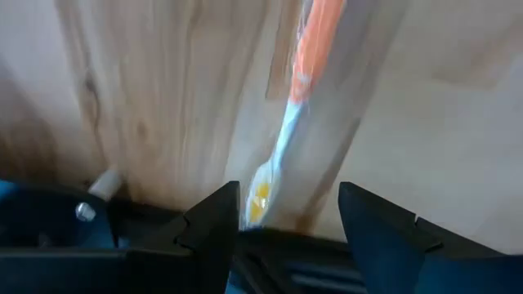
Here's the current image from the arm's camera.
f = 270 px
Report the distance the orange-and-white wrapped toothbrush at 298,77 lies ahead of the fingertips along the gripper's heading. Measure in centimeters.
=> 1.6
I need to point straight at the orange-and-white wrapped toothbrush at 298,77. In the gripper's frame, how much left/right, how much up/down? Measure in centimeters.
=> right: 0.4, then up: 4.6
